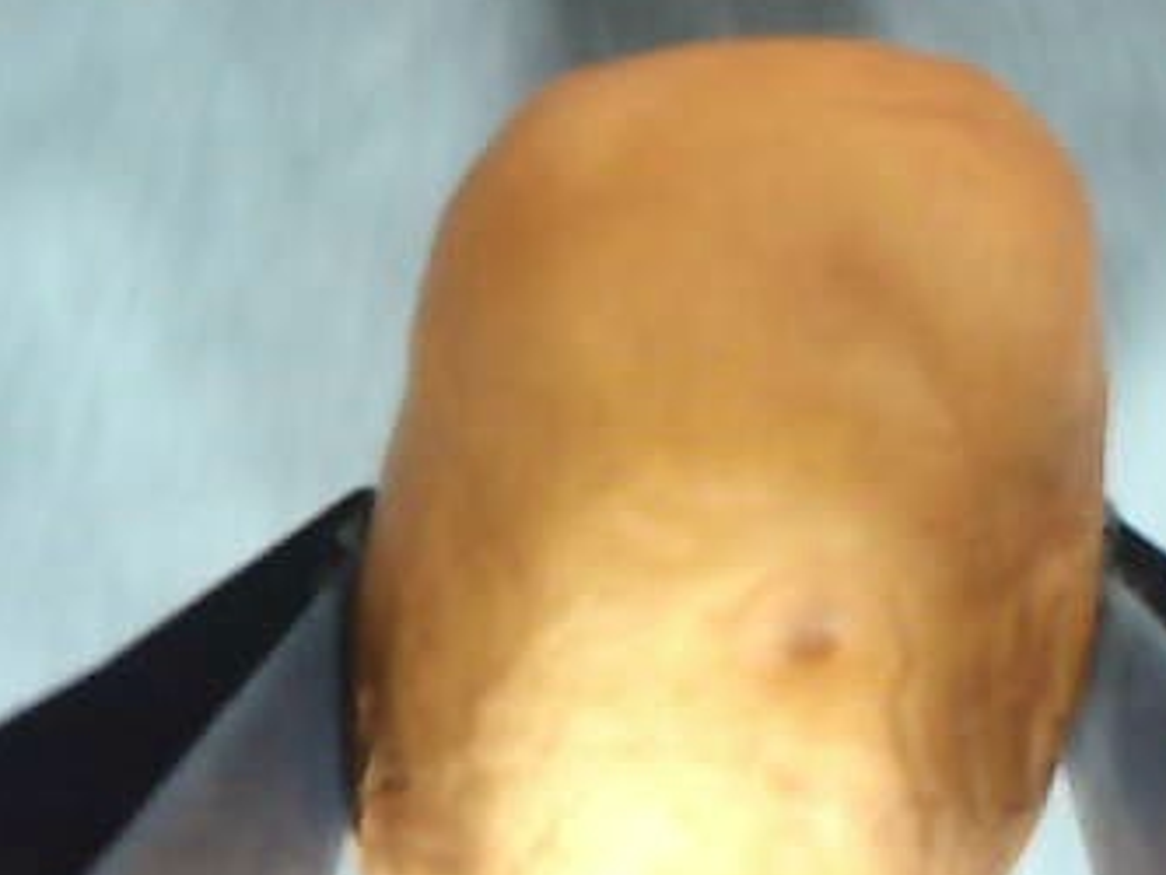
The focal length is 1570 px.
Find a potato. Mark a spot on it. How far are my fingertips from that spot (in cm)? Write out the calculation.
Where the fingertips would meet: at (737, 530), depth ≈ 13.4 cm
Potato: at (730, 582), depth ≈ 9.1 cm
Ahead = object depth - fingertip depth = 9.1 - 13.4 = -4.3 cm
Right of the fingertips ≈ 0.0 cm
Down from the fingertips ≈ -0.5 cm
Straight-line distance = √(ahead² + right² + down²) = √((-4.3)² + 0.0² + (-0.5)²) = 4.3 cm
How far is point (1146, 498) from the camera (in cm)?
16.8
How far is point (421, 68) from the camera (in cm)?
15.3
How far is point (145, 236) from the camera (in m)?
0.16
